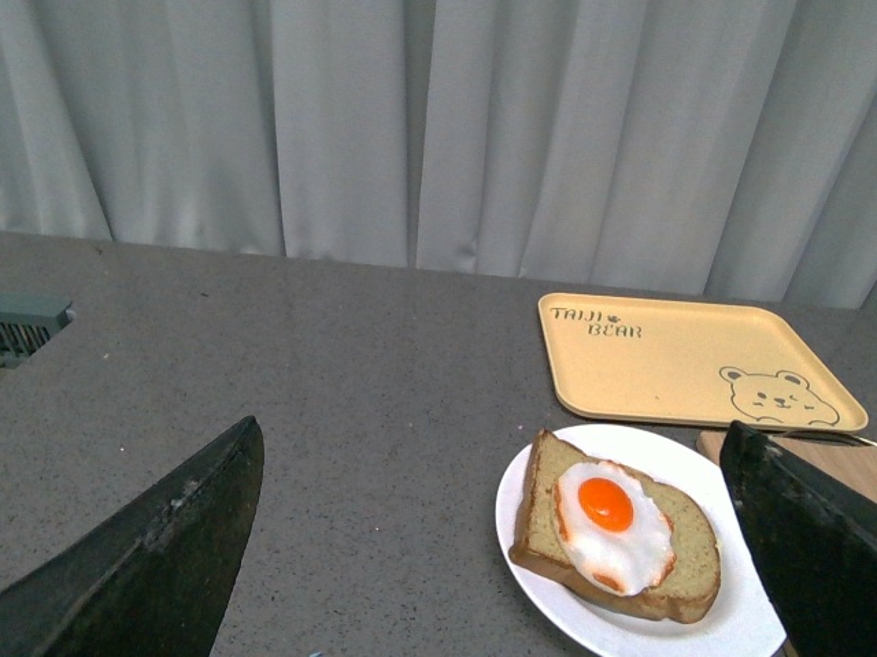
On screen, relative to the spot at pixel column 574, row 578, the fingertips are higher.
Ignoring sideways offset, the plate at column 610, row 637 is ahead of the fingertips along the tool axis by 11.0 centimetres.
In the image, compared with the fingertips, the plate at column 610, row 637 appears lower.
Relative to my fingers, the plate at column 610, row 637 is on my right.
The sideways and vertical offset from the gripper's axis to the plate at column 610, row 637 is 9.2 centimetres to the right and 24.9 centimetres down.
